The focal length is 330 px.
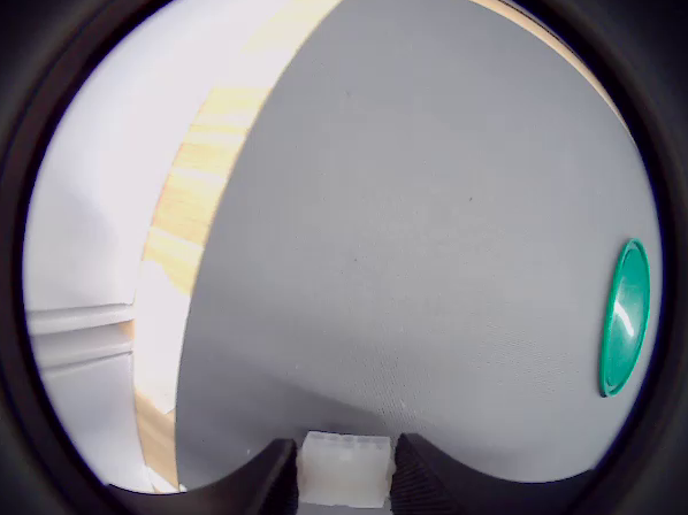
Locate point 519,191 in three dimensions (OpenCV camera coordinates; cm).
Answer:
(6.1, -2.4, 9.4)

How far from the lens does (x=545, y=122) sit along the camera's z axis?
0.308ft

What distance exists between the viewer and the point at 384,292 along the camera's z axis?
9.7 cm

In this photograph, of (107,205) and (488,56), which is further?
(488,56)

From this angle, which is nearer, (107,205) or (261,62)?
(107,205)

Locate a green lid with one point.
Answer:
(626, 319)

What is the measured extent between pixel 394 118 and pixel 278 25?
0.088 metres

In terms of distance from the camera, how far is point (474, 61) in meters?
0.099

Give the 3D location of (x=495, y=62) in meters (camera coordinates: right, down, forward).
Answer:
(0.070, -0.093, 0.098)

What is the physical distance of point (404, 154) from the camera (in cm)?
9.9

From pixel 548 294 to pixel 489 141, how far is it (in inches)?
2.30

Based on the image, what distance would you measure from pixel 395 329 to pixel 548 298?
58mm

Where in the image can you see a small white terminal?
(342,471)

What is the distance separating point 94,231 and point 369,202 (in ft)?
0.319

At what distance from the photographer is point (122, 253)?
0.095 metres

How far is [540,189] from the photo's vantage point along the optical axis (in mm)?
93

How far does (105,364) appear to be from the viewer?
0.084 metres

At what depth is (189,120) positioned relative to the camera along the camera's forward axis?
10.9cm
